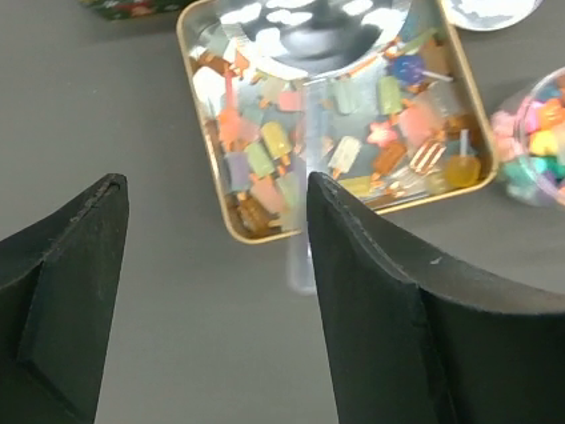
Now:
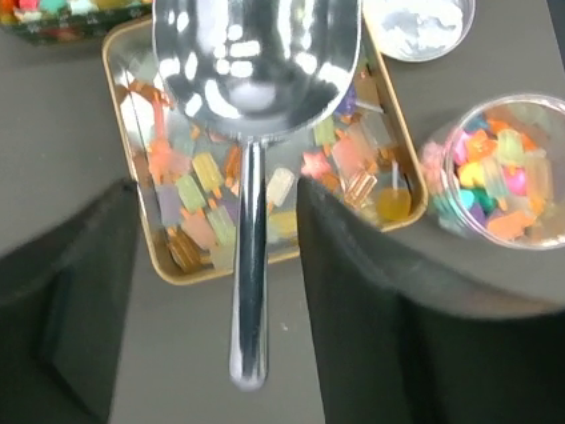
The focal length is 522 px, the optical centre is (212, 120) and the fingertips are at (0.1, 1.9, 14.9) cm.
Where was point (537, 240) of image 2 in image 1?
out of view
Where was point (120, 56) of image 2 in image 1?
[191, 28]
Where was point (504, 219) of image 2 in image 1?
out of view
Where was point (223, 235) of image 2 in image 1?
[292, 200]
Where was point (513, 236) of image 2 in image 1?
out of view
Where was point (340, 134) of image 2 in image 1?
[407, 103]
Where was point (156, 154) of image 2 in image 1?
[226, 122]
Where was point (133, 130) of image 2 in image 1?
[204, 100]
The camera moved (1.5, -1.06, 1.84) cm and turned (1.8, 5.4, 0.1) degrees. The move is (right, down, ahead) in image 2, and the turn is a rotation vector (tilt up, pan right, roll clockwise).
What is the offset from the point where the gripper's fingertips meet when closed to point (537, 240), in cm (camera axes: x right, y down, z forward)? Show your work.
Same point in image 1: out of view, so can't triangulate
Estimated depth ≈ 29.7 cm
Right of the camera ≈ 18.8 cm
Down from the camera ≈ 6.9 cm
Offset = (right, down, depth) − fingertips = (18.8, 6.9, 29.7) − (0.1, 1.9, 14.9) = (18.7, 5.0, 14.8) cm
If I closed now, would that point be between the fingertips? no
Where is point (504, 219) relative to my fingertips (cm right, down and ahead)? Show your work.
Same point in image 1: out of view, so can't triangulate
Estimated depth ≈ 33.3 cm
Right of the camera ≈ 18.9 cm
Down from the camera ≈ 6.3 cm
Offset = (right, down, depth) − fingertips = (18.9, 6.3, 33.3) − (0.1, 1.9, 14.9) = (18.8, 4.4, 18.4) cm
If I closed now, would that point be between the fingertips? no
